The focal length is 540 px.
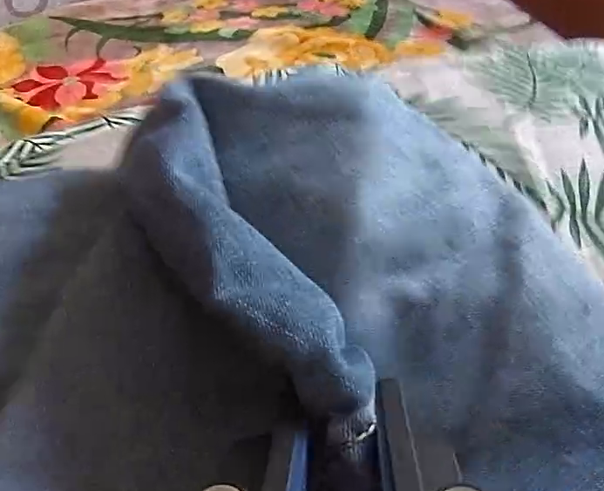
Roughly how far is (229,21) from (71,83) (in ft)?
1.122

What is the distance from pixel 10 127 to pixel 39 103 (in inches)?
3.93

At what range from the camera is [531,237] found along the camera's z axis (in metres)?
0.159

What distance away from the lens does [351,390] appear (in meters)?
0.098

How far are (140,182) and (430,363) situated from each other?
0.083 m

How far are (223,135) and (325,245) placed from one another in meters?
0.043

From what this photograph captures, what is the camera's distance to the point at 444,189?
16.2 cm

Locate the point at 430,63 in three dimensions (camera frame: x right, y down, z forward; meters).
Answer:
(0.082, -0.120, 0.335)

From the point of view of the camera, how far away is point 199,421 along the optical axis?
10.3 centimetres

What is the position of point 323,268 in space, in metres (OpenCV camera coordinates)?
(0.005, 0.005, 0.127)

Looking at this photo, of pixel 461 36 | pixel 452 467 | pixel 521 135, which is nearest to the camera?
pixel 452 467

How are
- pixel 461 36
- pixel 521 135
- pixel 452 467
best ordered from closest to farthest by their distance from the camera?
pixel 452 467, pixel 521 135, pixel 461 36

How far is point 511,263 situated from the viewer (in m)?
0.149

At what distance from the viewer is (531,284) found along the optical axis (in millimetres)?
145

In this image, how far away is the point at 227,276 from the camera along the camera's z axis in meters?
0.105

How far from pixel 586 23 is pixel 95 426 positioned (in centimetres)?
164.8

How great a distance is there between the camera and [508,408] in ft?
0.401

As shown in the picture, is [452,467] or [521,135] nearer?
[452,467]

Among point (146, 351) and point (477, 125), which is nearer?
point (146, 351)

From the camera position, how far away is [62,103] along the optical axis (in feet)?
2.707

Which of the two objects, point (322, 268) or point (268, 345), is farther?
point (322, 268)

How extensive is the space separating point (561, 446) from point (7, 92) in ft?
3.318

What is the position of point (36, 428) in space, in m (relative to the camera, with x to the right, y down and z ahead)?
(-0.060, 0.040, 0.105)
